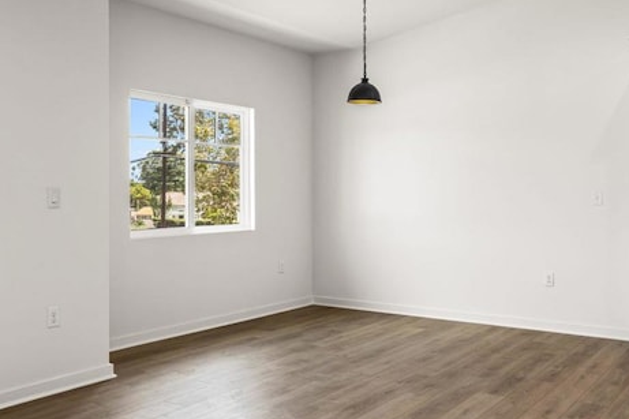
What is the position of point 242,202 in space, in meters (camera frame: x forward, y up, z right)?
(6.50, 0.07, -0.76)

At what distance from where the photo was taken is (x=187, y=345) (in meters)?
5.21

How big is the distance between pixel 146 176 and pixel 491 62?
3.42 meters

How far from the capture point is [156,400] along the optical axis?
382 cm

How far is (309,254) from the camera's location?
23.7ft

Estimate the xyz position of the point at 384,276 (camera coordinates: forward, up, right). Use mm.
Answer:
(6709, -729, 762)

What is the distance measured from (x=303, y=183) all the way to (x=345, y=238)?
2.64 feet

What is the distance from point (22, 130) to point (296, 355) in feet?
8.33

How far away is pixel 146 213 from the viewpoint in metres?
5.47

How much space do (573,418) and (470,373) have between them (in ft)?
3.23

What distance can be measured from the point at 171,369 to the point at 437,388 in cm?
190

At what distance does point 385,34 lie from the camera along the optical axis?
655 centimetres

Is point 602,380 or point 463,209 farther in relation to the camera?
point 463,209

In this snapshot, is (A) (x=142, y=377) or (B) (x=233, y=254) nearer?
(A) (x=142, y=377)

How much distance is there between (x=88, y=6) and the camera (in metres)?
4.23

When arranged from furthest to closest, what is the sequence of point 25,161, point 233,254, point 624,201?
1. point 233,254
2. point 624,201
3. point 25,161

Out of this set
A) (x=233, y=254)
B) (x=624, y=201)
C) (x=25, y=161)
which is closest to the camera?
(x=25, y=161)

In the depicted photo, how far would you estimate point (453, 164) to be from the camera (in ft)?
20.2

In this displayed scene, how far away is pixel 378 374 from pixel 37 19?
128 inches

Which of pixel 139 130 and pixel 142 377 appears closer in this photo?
pixel 142 377

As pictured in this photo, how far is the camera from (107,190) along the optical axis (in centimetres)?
439

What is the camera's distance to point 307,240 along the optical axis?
722 cm

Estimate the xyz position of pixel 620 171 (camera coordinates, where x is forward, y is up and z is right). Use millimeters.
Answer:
(5224, 331, 2646)
